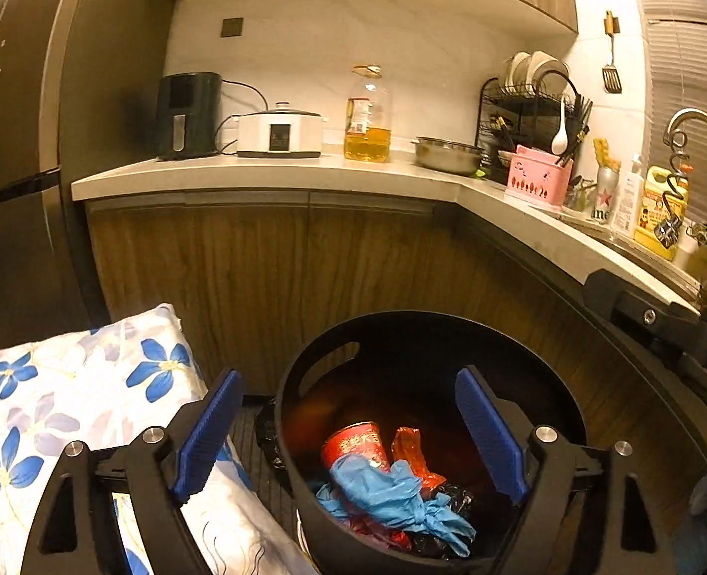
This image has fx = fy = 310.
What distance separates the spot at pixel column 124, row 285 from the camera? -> 67.1 centimetres
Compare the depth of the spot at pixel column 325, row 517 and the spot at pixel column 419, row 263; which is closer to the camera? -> the spot at pixel column 325, row 517
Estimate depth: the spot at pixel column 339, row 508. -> 26.0 centimetres
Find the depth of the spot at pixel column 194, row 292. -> 71.3 centimetres
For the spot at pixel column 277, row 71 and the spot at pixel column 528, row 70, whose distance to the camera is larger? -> the spot at pixel column 277, row 71
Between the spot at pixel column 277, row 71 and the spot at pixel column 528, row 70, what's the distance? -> 90.4 centimetres
